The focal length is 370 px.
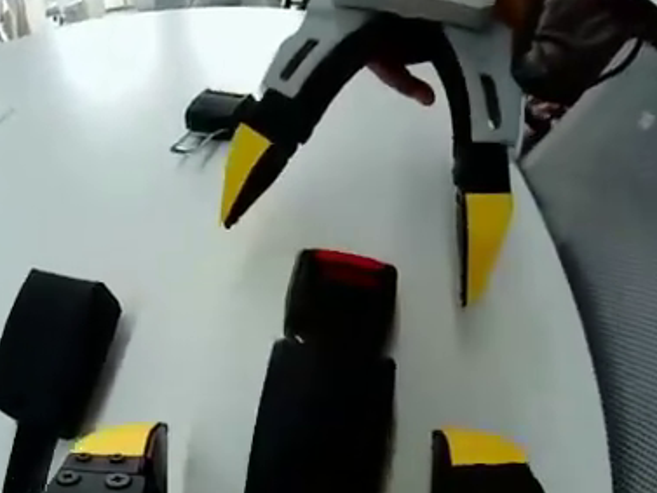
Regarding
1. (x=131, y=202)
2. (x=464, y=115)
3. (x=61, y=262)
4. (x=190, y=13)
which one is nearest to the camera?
(x=464, y=115)

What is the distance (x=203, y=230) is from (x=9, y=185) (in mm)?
185

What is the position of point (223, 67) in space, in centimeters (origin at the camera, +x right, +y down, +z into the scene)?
(-11.5, -20.5, 37.2)

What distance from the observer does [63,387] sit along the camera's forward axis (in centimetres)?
11.2

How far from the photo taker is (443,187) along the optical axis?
265mm

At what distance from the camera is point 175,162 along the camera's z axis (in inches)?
9.61

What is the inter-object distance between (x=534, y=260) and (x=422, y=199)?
0.296 feet

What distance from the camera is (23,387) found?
4.08 inches

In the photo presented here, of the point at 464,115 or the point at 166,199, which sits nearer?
the point at 464,115

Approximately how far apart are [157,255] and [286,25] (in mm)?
496

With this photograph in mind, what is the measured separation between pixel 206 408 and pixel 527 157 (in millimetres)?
339

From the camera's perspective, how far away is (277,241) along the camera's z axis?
20.7 centimetres

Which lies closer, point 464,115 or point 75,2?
point 464,115

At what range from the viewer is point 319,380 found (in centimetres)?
12.6

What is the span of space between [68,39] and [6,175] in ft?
1.518

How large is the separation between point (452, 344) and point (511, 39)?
0.506 ft

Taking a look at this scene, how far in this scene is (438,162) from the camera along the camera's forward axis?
28.6cm

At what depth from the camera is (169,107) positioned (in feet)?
0.982

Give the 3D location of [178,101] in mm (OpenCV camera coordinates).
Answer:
(-137, -137, 306)

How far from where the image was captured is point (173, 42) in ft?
1.419

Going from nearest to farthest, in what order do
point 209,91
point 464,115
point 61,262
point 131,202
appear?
point 464,115 → point 61,262 → point 131,202 → point 209,91

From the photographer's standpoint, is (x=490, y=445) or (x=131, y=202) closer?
(x=490, y=445)

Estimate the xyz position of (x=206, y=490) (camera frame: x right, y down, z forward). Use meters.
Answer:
(-0.046, 0.096, 0.116)
